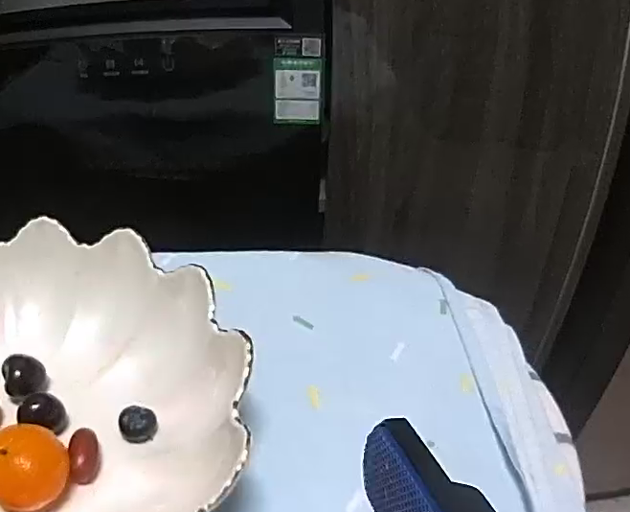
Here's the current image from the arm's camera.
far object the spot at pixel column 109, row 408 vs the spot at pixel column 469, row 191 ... the spot at pixel column 469, row 191
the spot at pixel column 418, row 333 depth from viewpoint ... 38.0 centimetres
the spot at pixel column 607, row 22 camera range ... 50.0 centimetres
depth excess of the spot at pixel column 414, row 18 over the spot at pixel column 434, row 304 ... 9.9 centimetres
